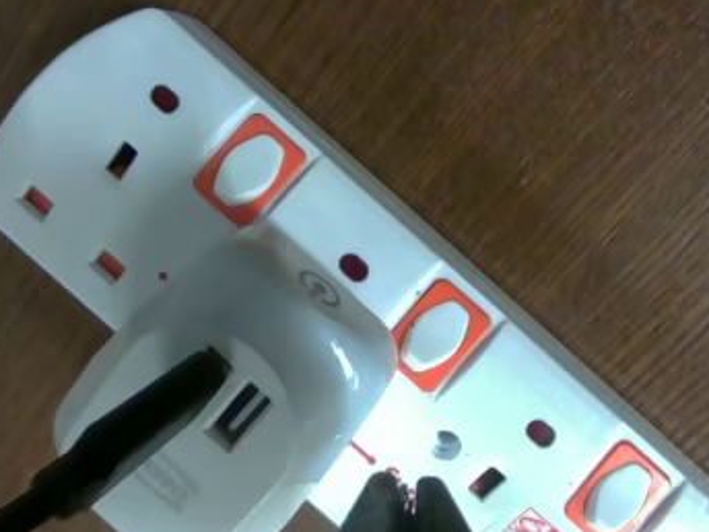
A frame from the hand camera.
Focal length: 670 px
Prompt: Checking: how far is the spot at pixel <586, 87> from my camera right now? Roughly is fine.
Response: 149 millimeters.

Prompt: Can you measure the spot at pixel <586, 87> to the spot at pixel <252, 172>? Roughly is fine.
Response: 78 millimeters.

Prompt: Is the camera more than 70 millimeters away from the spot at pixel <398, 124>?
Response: Yes.

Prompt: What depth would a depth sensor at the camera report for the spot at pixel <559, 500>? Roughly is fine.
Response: 145 millimeters.

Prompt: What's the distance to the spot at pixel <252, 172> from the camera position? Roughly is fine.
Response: 148 millimeters.

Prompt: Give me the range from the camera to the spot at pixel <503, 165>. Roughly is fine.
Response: 157 millimeters.

